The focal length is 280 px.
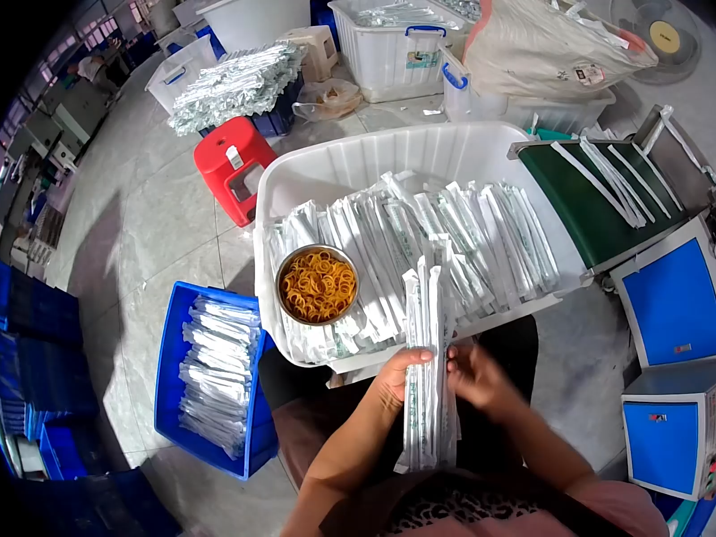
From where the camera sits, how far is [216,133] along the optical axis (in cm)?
89.0

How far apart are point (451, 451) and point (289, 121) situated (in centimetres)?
144.4

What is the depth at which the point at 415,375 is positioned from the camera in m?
0.33

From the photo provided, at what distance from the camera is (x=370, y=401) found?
351mm

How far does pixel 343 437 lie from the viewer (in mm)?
320

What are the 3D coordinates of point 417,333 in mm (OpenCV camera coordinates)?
(76, 84, 345)

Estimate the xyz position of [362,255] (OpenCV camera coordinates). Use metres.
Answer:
(0.009, -0.024, 0.522)

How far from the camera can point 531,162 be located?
50.5 cm

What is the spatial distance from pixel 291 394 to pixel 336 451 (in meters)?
0.16

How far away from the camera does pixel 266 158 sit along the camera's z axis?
93.1cm

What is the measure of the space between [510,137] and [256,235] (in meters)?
0.67

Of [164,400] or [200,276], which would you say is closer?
[164,400]

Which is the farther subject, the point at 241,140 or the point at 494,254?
the point at 241,140

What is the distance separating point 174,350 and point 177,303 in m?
0.16

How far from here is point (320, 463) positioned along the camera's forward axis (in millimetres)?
292

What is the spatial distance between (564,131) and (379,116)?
0.85m

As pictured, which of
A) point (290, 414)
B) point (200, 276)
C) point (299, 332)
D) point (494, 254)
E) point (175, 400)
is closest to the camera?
point (290, 414)

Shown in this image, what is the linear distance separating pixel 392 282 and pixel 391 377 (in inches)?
7.78

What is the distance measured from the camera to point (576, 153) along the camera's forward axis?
19.51 inches

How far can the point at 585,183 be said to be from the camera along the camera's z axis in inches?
18.78

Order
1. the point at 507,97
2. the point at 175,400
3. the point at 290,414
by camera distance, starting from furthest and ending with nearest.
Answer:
the point at 175,400
the point at 507,97
the point at 290,414

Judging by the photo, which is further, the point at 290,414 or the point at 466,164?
the point at 466,164

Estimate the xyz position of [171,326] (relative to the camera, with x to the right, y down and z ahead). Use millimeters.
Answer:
(-628, 174, 744)
